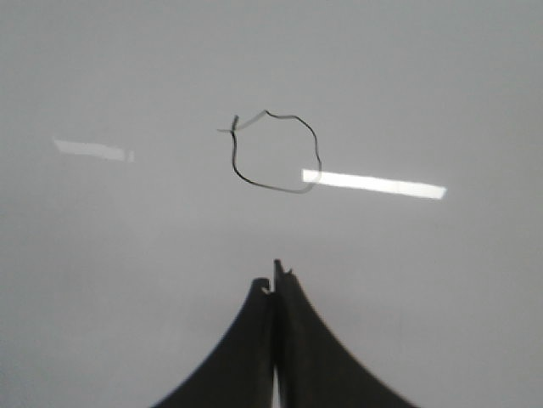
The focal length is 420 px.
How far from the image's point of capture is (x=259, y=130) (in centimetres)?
39.2

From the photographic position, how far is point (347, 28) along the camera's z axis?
389 mm

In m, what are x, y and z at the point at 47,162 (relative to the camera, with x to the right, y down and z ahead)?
(-0.221, -0.031, 0.421)

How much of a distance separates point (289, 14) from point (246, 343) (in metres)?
0.375

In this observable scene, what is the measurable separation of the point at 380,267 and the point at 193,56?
264 mm

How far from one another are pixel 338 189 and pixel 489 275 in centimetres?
14.5

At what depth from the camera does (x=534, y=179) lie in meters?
0.355

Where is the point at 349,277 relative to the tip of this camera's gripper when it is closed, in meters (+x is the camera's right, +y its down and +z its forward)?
(0.069, 0.042, 0.254)

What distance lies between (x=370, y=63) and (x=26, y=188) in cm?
35.6

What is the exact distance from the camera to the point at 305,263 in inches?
14.86

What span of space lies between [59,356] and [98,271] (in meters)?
0.091

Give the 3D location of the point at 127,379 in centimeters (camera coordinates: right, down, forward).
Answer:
(-13.3, 17.5, 39.8)

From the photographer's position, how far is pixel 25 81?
1.411 ft

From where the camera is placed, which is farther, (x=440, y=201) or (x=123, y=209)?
(x=123, y=209)

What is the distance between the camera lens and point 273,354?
0.086 m

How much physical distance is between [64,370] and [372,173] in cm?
34.7

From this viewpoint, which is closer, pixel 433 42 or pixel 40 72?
pixel 433 42

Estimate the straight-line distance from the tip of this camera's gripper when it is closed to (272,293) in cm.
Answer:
1.4

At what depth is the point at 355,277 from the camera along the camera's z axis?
0.370 m

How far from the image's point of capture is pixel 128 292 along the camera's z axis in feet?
1.316

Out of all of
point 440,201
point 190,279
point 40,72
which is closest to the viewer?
point 440,201

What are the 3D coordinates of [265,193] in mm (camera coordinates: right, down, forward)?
(-3, -1, 387)

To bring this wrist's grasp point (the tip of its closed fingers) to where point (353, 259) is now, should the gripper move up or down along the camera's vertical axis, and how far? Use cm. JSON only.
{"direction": "down", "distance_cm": 2.6}

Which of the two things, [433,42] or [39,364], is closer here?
[433,42]

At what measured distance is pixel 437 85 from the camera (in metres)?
0.373

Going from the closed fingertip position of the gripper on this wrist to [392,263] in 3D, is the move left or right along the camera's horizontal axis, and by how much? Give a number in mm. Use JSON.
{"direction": "right", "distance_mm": 105}

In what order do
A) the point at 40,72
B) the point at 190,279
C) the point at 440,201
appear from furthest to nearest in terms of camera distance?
the point at 40,72 → the point at 190,279 → the point at 440,201
